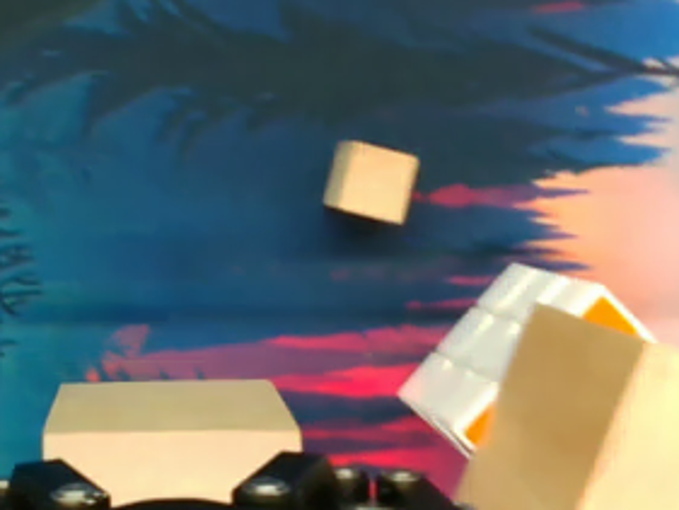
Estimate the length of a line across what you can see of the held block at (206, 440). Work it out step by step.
True size ≈ 5.9 cm
Edges: (42, 444), (300, 439)
Apparent size = sqrt((300 - 42)^2 + (444 - 439)^2) = 258 px
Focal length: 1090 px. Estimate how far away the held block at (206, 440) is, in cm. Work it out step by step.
Depth = focal length * true size / apparent size = 1090 * 5.9 / 258 = 24.9 cm
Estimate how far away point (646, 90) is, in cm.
34.4
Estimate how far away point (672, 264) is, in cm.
34.6
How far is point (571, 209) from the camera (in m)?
0.343
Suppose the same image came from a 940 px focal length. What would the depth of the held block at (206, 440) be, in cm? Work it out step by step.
Depth = focal length * true size / apparent size = 940 * 5.9 / 258 = 21.5 cm
